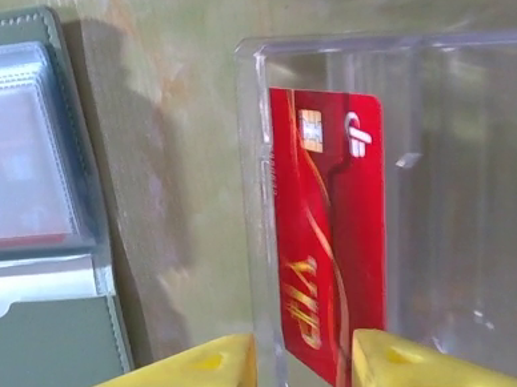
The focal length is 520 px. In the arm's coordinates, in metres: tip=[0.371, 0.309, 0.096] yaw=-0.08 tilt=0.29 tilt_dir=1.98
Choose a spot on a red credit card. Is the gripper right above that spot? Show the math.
Red credit card: pixel (327, 133)
Where the gripper would land: (322, 279)
Gap right in the picture ~ 0.002 m
Gap up in the picture ~ 0.036 m
Picture right, in the arm's axes = (cos(yaw), sin(yaw)) = (cos(-0.08), sin(-0.08)) = (0.997, -0.080)
Picture up, in the arm's axes = (-sin(yaw), cos(yaw)) = (0.080, 0.997)
Move = gap right * picture right + gap up * picture up = 0.002 * (0.997, -0.080) + 0.036 * (0.080, 0.997) = (0.005, 0.036) m
Target = tip + move = (0.371, 0.309) + (0.005, 0.036) = (0.376, 0.345) m
Length of the move = sqrt(0.005**2 + 0.036**2) = 0.036 m
Lined up (within 0.02 m)? 0.036 >= 0.02, so no
